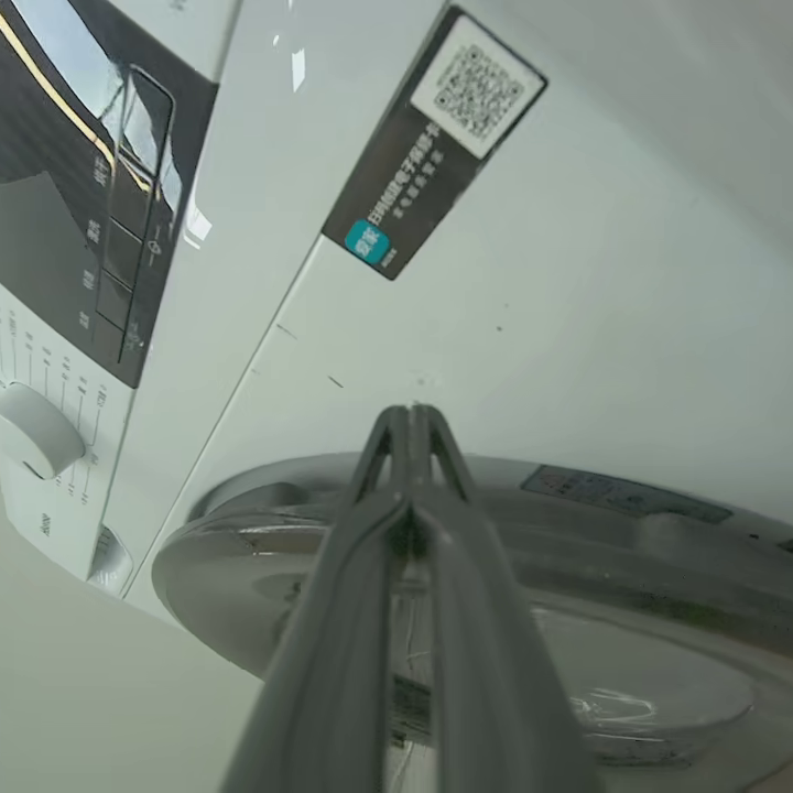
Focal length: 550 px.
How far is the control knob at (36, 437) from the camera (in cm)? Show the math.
Real size ≈ 5.2 cm
Opposite edges: (0, 395), (64, 469)
Apparent size = √((64 − 0)² + (469 − 395)²) = 98 px
Depth = focal length × real size / apparent size = 550 × 5.2 / 98 = 29.2 cm
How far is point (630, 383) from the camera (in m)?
0.173
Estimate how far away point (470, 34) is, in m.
0.124
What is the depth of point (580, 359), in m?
0.172
